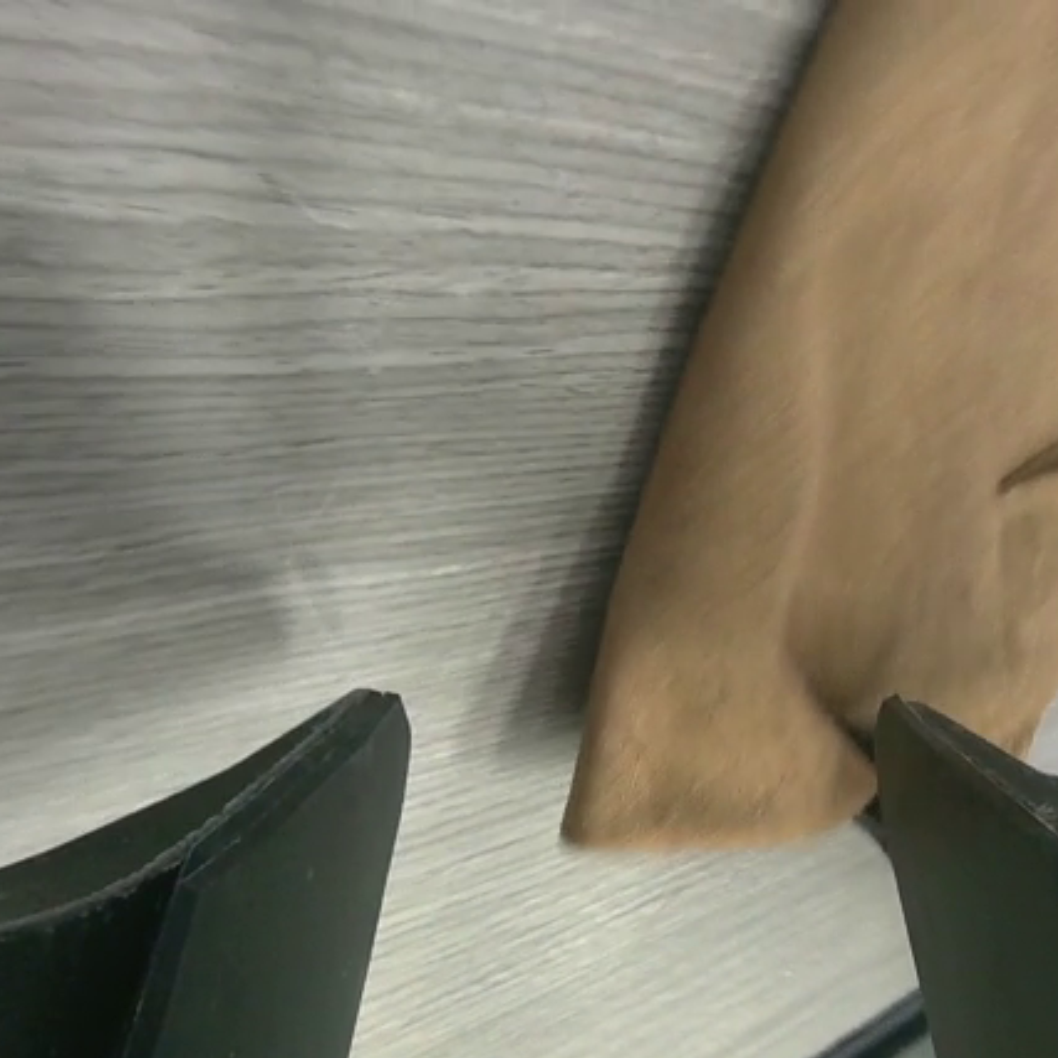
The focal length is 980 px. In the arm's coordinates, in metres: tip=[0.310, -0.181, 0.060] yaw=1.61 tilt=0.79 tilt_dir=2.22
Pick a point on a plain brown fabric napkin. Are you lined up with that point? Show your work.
Plain brown fabric napkin: pixel (987, 360)
Spot straight below the gripper: (481, 611)
Gap right in the picture: about 0.147 m
Gap up in the picture: about 0.027 m
Picture right, in the arm's axes = (cos(yaw), sin(yaw)) = (cos(1.61), sin(1.61)) = (-0.039, 0.999)
Picture up, in the arm's axes = (-sin(yaw), cos(yaw)) = (-0.999, -0.039)
Move = gap right * picture right + gap up * picture up = 0.147 * (-0.039, 0.999) + 0.027 * (-0.999, -0.039) = (-0.033, 0.146) m
New position = tip + move = (0.310, -0.181) + (-0.033, 0.146) = (0.277, -0.035) m
Distance to move = sqrt((-0.033)^2 + 0.146^2) = 0.150 m
Lined up (within 0.02 m)? 0.150 >= 0.02, so no
